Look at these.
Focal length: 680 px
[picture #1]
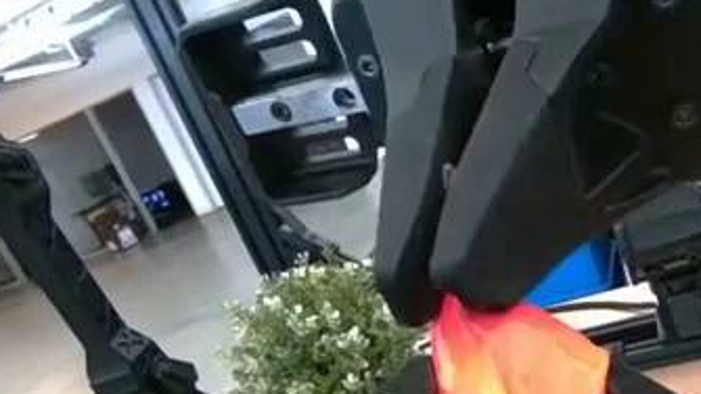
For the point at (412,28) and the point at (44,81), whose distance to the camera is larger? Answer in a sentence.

Given the point at (412,28) and the point at (44,81), the farther one from the lens is the point at (44,81).

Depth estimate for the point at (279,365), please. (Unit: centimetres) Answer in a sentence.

From the look of it, the point at (279,365) is 54.2 centimetres from the camera.

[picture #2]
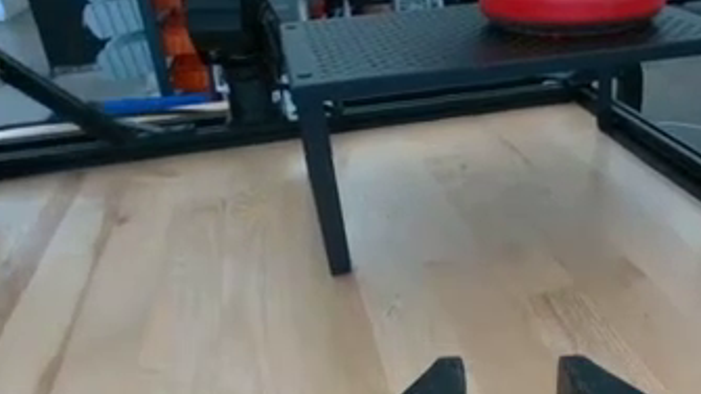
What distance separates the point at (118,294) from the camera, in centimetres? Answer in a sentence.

From the look of it, the point at (118,294) is 49.6 centimetres from the camera.

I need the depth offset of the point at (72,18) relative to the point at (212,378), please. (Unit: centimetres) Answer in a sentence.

The point at (72,18) sits deeper in the scene than the point at (212,378), by 381.9 centimetres.

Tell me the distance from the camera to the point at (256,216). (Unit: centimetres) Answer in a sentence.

The point at (256,216) is at a depth of 58.8 centimetres.

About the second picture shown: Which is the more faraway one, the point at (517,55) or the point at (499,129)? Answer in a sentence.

Of the point at (517,55) and the point at (499,129), the camera is farther from the point at (499,129).

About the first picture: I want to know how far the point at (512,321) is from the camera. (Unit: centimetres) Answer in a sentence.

From the look of it, the point at (512,321) is 9.6 centimetres from the camera.

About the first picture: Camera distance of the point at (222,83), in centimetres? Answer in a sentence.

The distance from the camera to the point at (222,83) is 19.1 centimetres.

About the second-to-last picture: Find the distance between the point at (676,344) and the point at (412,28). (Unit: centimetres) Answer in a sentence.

In the real scene, the point at (676,344) and the point at (412,28) are separated by 54.1 centimetres, point to point.

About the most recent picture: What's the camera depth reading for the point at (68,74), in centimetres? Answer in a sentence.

The scene depth at the point at (68,74) is 424.1 centimetres.

